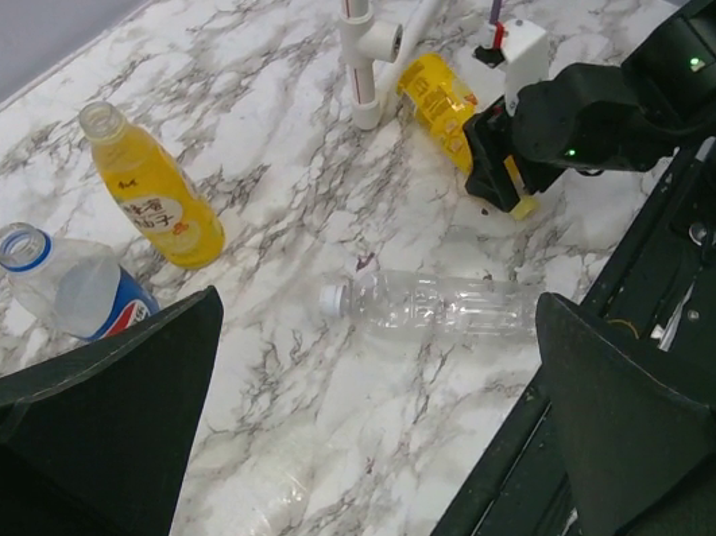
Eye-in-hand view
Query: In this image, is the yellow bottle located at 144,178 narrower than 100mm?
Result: yes
